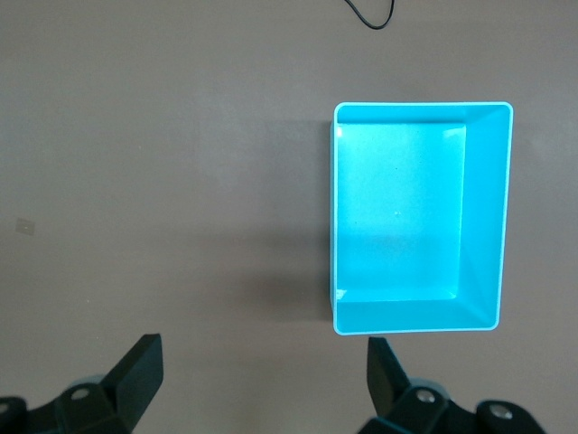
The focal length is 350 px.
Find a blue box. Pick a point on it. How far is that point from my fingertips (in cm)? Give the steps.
Where the fingertips would meet: pixel (268, 345), depth ~ 16.4 cm
Blue box: pixel (420, 169), depth ~ 57.0 cm
Forward = object depth - fingertip depth = 57.0 - 16.4 = 40.6 cm
Right of the fingertips ~ 22.2 cm
Down from the fingertips ~ -14.0 cm
Total distance = sqrt(forward**2 + right**2 + down**2) = sqrt(40.6**2 + 22.2**2 + (-14.0)**2) = 48.3 cm
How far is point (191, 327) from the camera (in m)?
0.591
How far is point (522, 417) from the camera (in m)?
0.094
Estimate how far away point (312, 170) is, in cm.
56.6
